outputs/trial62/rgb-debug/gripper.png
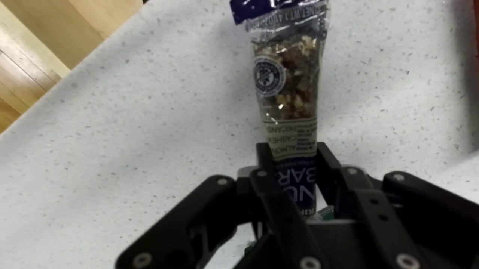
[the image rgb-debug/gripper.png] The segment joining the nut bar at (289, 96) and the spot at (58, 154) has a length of 189 mm.
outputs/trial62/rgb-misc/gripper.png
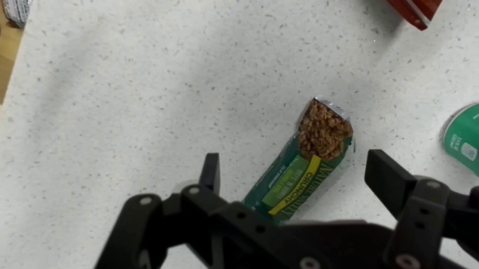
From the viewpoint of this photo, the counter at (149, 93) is 207 mm away.
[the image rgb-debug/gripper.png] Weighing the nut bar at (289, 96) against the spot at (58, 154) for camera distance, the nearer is the nut bar at (289, 96).
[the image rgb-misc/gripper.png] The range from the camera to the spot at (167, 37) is 190 mm.
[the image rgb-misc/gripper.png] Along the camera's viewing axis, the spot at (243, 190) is 253 mm out.
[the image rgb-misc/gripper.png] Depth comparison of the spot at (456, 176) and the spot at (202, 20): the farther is the spot at (456, 176).
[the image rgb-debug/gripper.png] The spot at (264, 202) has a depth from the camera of 97 mm.
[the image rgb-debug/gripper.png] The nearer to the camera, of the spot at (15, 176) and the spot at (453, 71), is the spot at (453, 71).
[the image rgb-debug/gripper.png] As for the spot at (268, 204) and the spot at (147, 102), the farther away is the spot at (147, 102).
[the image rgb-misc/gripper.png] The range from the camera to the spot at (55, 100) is 204 mm.
